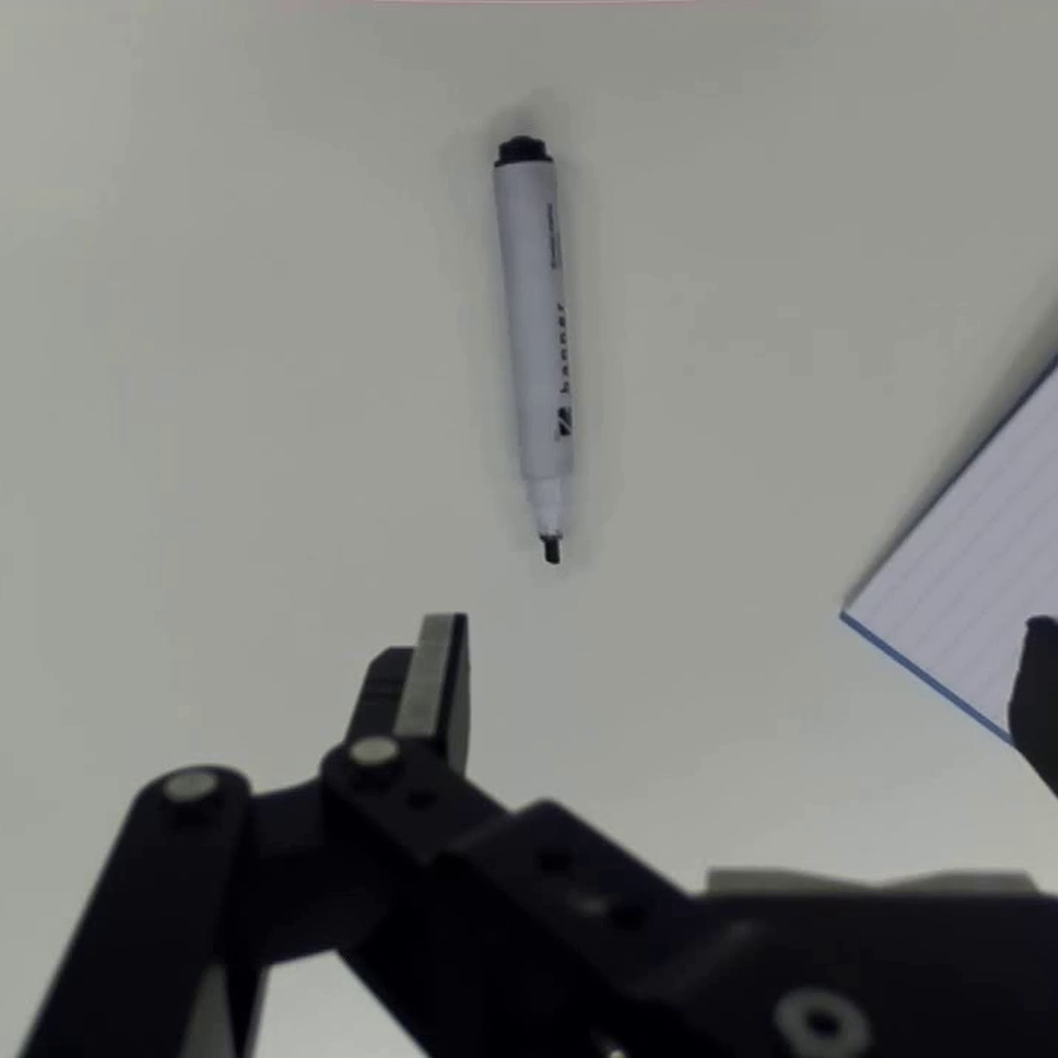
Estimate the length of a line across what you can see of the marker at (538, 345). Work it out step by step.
Actual size ≈ 12.1 cm
Edges: (521, 137), (556, 563)
Apparent size = sqrt((556 - 521)^2 + (563 - 137)^2) = 427 px
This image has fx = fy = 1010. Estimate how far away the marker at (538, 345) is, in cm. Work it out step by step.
Distance = focal length * actual size / apparent size = 1010 * 12.1 / 427 = 28.6 cm
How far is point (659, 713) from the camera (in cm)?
31.5
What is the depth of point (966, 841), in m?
0.310
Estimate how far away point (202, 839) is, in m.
0.101
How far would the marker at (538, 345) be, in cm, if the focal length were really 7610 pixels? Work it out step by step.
Distance = focal length * actual size / apparent size = 7610 * 12.1 / 427 = 215.6 cm
